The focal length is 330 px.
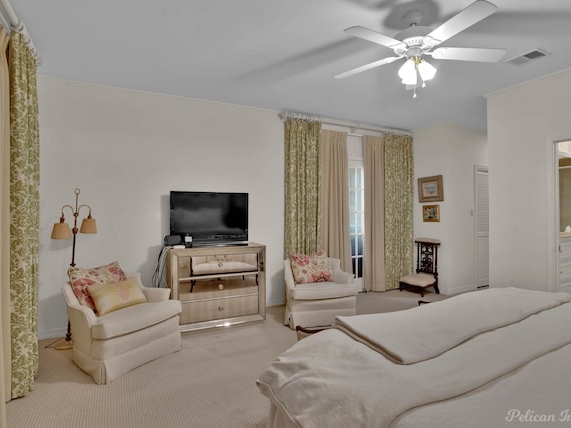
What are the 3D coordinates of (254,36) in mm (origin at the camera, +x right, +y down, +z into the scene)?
(-249, -1446, 2681)

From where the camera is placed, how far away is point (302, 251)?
4.67m

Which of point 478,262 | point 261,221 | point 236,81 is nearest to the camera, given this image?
point 236,81

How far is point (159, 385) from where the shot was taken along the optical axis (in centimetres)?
252

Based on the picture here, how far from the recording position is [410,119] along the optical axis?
5003 millimetres

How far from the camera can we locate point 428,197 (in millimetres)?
5385

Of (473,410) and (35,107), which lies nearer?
(473,410)

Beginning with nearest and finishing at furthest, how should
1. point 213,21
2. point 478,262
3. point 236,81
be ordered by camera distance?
point 213,21
point 236,81
point 478,262

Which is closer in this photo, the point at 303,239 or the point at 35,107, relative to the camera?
the point at 35,107

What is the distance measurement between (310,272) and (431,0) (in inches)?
115

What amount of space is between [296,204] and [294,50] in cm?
219

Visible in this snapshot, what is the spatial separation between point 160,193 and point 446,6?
11.1ft

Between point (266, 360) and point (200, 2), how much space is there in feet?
9.41

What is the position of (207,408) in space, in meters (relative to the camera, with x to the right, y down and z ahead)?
(-0.52, 1.30, 2.21)

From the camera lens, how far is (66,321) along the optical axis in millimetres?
3633

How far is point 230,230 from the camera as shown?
13.9 ft

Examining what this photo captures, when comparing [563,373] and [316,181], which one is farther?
[316,181]

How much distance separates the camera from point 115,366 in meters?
2.61

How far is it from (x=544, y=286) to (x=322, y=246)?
264 centimetres

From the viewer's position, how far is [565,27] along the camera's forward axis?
2.47 metres

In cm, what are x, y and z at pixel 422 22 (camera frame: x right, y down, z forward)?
(104, -145, 245)

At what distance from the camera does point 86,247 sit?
146 inches

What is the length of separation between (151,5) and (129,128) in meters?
1.85
